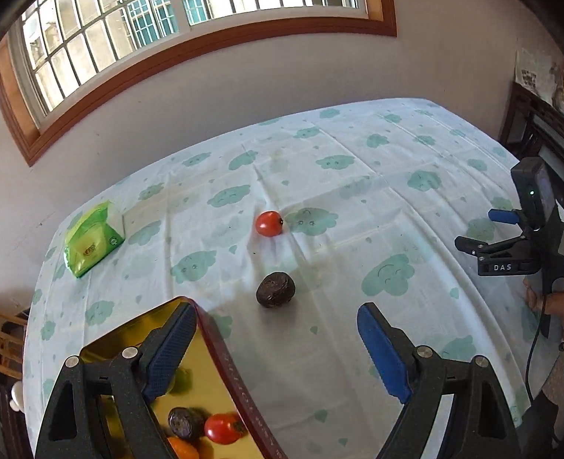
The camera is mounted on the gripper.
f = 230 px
The straight-line distance between the small glossy red round fruit at pixel (269,223) and the green plastic packet at pixel (93,238) is 308 mm.
The 3D distance between the red tomato-like fruit at pixel (223,428) and the dark brown wrinkled round fruit at pixel (275,289) comes to 139 mm.
When the dark brown wrinkled round fruit at pixel (275,289) and the small glossy red round fruit at pixel (269,223) are compared by distance to the camera, the closer is the dark brown wrinkled round fruit.
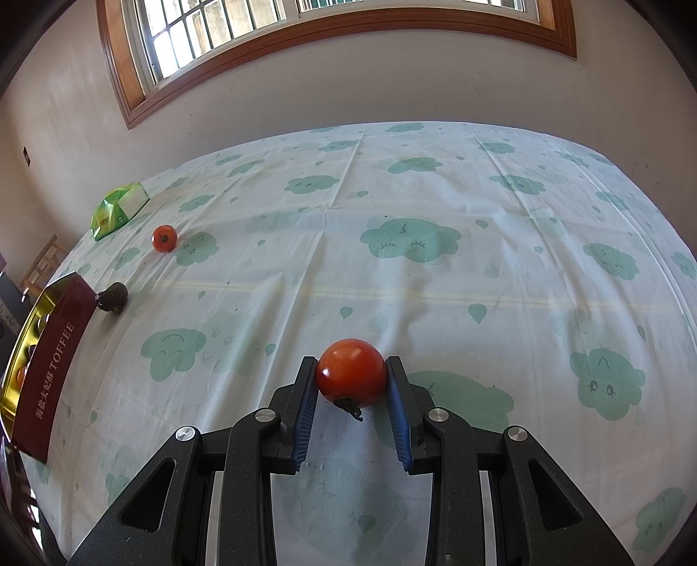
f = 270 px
The straight-line distance between point (408,368) and point (255,392) is 82 mm.
The 3D distance between point (213,131) and point (240,197) comes to 653 mm.
When point (213,131) and point (408,368) are compared by distance to the camera, the closer is point (408,368).
